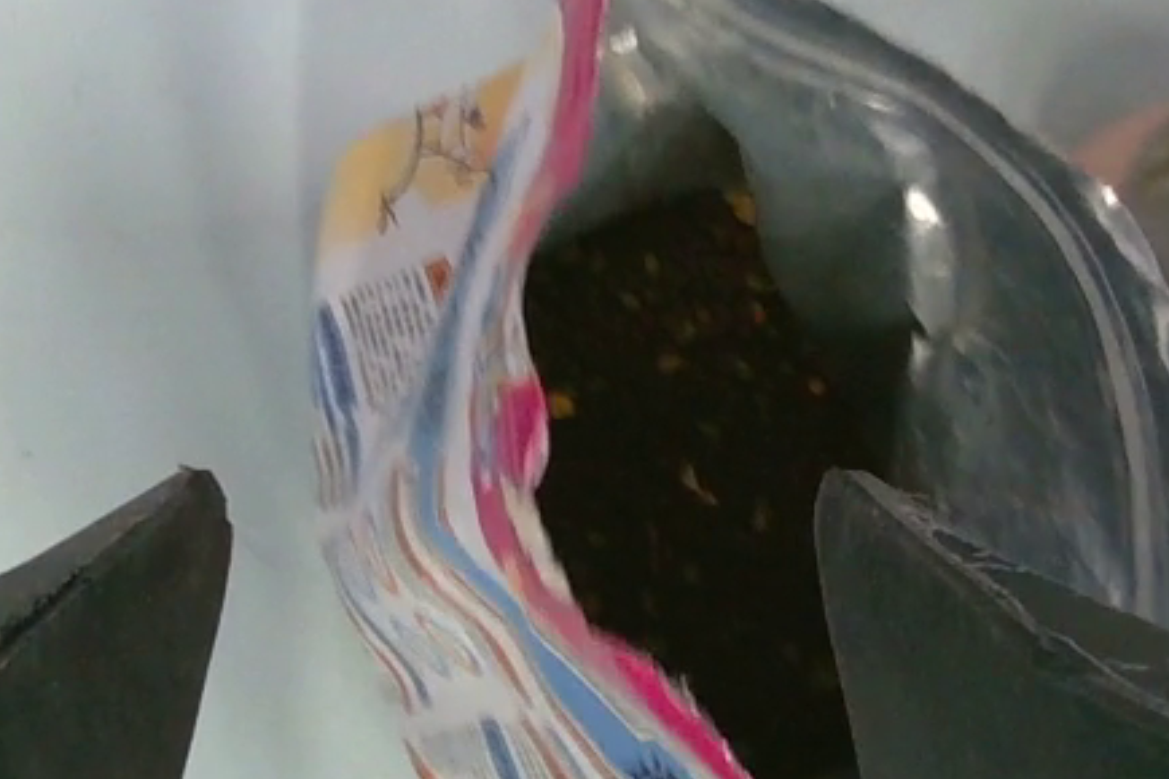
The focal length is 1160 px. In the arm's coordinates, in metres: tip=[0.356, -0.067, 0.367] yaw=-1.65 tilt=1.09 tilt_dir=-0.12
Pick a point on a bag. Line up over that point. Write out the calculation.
Bag: at (807, 186)
Spot straight below the gripper: (485, 523)
Error right in the picture ≈ 0.080 m
Error up in the picture ≈ 0.084 m
Picture right, in the arm's axes = (cos(yaw), sin(yaw)) = (cos(-1.65), sin(-1.65)) = (-0.079, -0.997)
Picture up, in the arm's axes = (-sin(yaw), cos(yaw)) = (0.997, -0.079)
Move = error right × picture right + error up × picture up = 0.080 × (-0.079, -0.997) + 0.084 × (0.997, -0.079) = (0.077, -0.086) m
Goal = tip + move = (0.356, -0.067) + (0.077, -0.086) = (0.433, -0.153) m
Length of the move = √(0.077² + (-0.086)²) = 0.115 m
Already lined up (within 0.02 m)? 0.115 ≥ 0.02, so no
